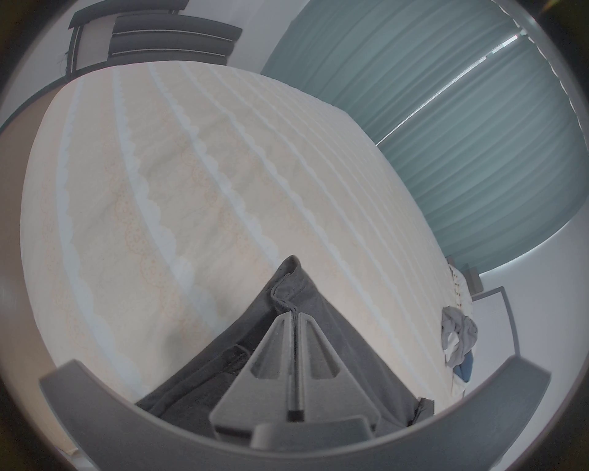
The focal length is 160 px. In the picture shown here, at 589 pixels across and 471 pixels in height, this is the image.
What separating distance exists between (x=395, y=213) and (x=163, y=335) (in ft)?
1.913

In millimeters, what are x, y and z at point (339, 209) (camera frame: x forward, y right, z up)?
(256, 76, 42)

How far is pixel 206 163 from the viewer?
15.2 cm

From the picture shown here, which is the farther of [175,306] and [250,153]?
[250,153]

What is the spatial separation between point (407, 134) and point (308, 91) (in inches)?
40.80

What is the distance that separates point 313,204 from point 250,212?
0.097 m

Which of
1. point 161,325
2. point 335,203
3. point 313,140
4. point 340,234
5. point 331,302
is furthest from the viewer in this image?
point 313,140

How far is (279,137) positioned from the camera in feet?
0.832

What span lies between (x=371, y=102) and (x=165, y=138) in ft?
5.242

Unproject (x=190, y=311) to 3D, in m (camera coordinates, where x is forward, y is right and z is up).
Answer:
(0.096, -0.073, -0.054)

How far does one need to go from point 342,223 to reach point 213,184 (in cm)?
18.8

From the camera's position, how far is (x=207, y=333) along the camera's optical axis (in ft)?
0.313

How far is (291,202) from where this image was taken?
7.84 inches

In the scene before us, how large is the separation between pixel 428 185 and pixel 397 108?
707mm

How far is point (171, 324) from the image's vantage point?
8.4cm

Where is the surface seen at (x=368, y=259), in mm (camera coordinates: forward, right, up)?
(247, 123, -40)

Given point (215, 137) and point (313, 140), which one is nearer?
point (215, 137)

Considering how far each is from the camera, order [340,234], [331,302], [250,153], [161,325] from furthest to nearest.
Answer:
1. [340,234]
2. [250,153]
3. [331,302]
4. [161,325]

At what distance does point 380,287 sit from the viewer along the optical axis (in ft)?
0.774

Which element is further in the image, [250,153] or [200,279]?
[250,153]

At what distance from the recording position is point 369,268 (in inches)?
9.41

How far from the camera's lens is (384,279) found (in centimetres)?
25.2

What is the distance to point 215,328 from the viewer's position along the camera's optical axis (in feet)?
0.329
